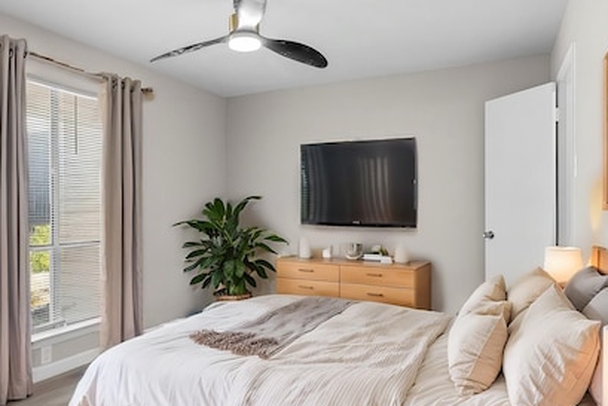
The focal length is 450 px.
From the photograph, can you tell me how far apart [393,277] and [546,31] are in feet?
7.46

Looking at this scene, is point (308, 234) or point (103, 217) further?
point (308, 234)

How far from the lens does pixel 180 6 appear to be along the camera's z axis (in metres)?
2.88

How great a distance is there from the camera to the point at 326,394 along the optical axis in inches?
68.1

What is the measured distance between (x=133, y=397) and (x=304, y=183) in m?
3.14

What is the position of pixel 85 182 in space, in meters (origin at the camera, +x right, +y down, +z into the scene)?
(-1.83, -0.17, 3.69)

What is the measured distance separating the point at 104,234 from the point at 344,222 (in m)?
2.30

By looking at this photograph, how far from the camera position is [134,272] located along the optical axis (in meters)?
3.88

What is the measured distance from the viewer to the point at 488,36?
11.6 feet

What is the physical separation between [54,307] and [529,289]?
3.29 meters

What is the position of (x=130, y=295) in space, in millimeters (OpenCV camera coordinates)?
(-1477, 778, 3780)

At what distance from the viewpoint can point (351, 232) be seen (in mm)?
4779

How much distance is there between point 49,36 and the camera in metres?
3.27

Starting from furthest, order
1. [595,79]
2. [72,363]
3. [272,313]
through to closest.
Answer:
1. [72,363]
2. [272,313]
3. [595,79]

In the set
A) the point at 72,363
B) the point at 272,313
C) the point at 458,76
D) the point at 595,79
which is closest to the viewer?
the point at 595,79

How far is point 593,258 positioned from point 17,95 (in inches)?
136

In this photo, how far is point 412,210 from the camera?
445 cm

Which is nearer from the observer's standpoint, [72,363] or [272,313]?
[272,313]

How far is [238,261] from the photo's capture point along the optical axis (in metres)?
4.60

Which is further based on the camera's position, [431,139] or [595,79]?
[431,139]

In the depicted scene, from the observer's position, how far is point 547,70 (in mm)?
3987

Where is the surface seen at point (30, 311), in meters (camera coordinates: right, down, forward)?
(-1.89, 0.75, 3.04)

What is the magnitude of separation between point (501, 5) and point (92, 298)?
3774 millimetres
